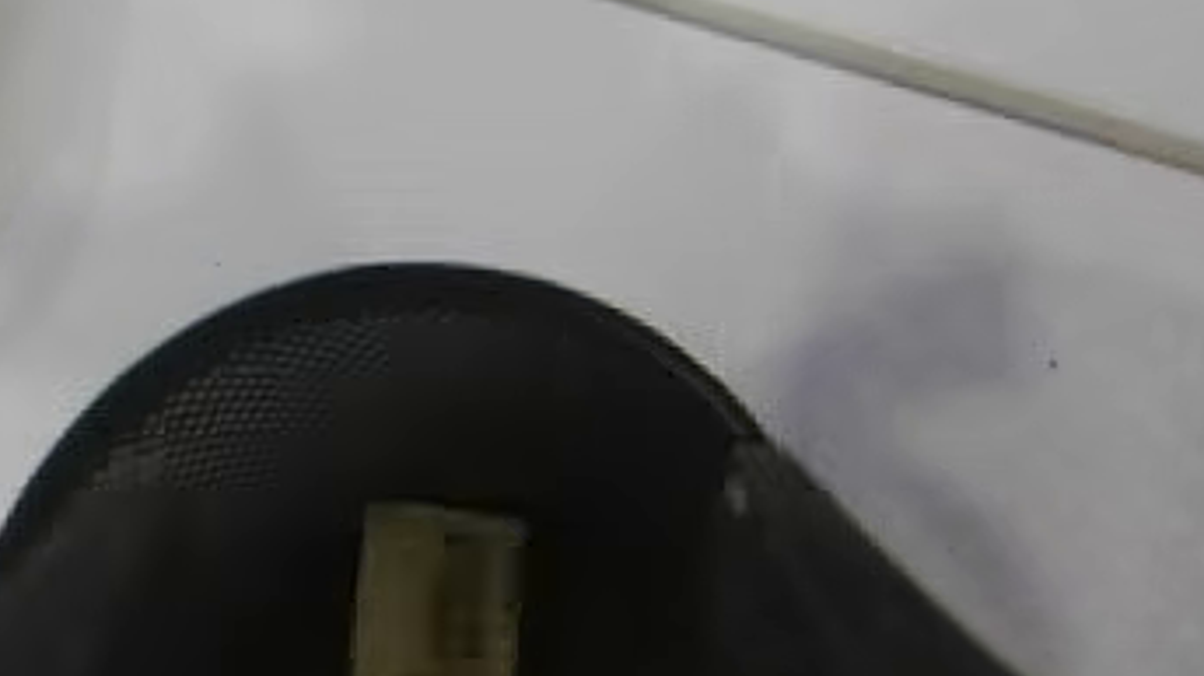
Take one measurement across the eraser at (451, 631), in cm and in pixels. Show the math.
Real span ≈ 2.2 cm
Opposite edges: (356, 623), (516, 638)
Span in the image = √((516 − 356)² + (638 − 623)²) = 161 px
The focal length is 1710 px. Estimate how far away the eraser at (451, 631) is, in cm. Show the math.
Distance = focal length × real span / span in the image = 1710 × 2.2 / 161 = 23.4 cm
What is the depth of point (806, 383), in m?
0.266
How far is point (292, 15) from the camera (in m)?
0.300
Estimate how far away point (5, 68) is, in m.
0.300
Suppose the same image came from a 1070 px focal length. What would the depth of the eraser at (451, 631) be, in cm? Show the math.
Distance = focal length × real span / span in the image = 1070 × 2.2 / 161 = 14.6 cm
